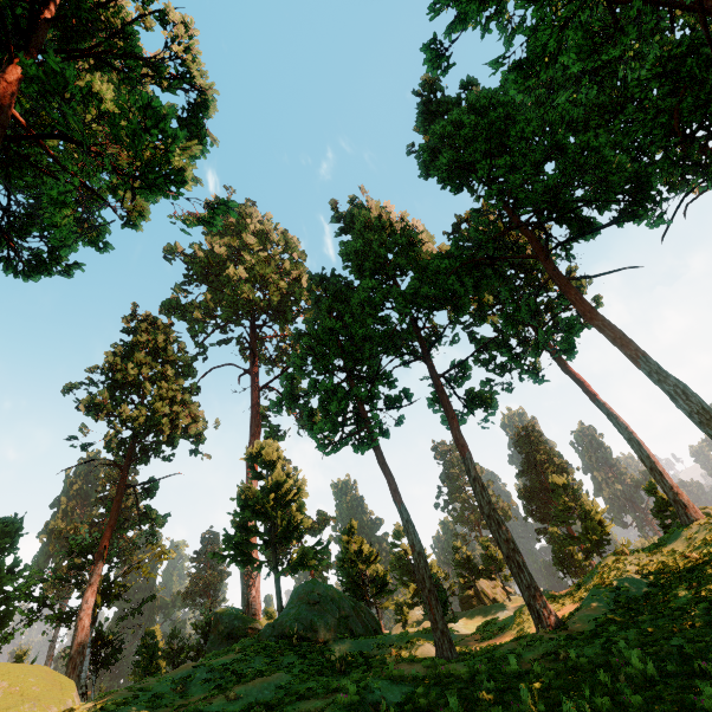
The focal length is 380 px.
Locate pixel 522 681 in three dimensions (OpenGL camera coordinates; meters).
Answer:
(4.08, -8.02, -9.51)

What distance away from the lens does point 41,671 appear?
51.8 feet

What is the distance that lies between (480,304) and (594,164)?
10.4 meters

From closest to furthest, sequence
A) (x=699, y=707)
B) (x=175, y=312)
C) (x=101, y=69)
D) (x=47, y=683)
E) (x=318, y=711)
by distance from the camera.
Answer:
(x=699, y=707) < (x=318, y=711) < (x=47, y=683) < (x=101, y=69) < (x=175, y=312)

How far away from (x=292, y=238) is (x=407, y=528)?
46189 millimetres

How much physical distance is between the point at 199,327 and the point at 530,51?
35.6m

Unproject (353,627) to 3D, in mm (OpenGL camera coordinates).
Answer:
(-196, -15204, -21443)

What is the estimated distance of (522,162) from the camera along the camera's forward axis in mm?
18560

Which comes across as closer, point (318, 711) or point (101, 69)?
point (318, 711)

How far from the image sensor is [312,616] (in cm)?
2066

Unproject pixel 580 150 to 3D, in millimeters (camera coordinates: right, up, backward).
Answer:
(9924, 9126, -16845)

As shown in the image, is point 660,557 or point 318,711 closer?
point 318,711

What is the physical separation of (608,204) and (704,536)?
54.1ft

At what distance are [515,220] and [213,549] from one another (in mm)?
75283

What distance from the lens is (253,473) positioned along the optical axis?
30.4 meters

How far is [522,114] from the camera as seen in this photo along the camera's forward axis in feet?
66.3

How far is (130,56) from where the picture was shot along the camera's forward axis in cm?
1182

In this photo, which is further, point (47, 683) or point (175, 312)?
point (175, 312)

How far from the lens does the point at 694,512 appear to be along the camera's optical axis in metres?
19.5

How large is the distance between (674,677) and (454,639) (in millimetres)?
19240

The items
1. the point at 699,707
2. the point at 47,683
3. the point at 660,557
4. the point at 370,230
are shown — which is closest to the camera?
the point at 699,707

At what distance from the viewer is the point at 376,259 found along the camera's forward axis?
2369cm

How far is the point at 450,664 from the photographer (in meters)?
12.9
